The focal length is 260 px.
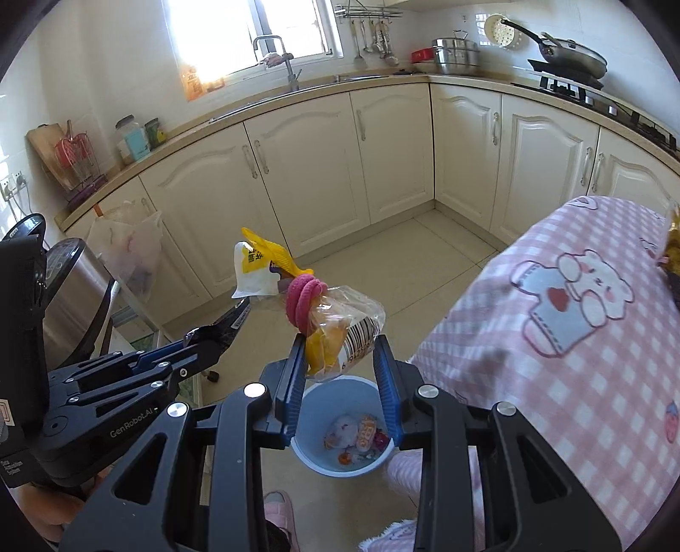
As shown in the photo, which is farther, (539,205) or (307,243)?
(307,243)

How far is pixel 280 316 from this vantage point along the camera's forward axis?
111.6 cm

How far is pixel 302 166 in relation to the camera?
98.0cm

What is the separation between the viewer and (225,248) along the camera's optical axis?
1.04m

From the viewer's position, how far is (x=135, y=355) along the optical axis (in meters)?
0.14

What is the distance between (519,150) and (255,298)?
3.515 ft

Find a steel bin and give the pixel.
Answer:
(72, 297)

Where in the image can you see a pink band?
[300,304]

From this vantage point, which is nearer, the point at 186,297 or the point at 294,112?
the point at 294,112

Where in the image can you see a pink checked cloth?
(595,340)

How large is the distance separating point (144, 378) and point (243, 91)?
1538 millimetres

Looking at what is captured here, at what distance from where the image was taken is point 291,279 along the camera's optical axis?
0.422 feet

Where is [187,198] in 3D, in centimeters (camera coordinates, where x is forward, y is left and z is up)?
(84.0, 57.2, 29.2)

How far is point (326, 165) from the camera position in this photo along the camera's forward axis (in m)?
1.02

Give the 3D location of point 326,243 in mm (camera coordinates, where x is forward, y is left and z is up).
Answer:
(1274, 60, 160)

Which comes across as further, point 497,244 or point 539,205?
point 497,244

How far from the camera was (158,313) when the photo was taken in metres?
1.04

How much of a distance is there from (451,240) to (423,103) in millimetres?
707

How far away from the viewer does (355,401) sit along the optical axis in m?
0.66

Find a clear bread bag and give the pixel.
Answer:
[340,331]

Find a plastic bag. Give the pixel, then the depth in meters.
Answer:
[132, 251], 0.707 meters

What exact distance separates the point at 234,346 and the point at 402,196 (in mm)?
1094
